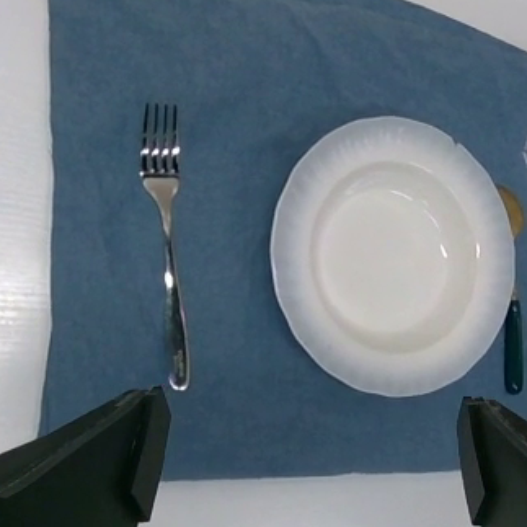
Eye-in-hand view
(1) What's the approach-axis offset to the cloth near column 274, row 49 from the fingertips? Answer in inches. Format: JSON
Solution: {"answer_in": 14.7}
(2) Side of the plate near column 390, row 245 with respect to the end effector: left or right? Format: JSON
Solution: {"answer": "right"}
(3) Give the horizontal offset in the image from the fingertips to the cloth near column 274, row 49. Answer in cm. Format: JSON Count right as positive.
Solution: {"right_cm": -4.1}
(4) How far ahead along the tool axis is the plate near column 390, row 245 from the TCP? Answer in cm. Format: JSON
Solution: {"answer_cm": 29.7}
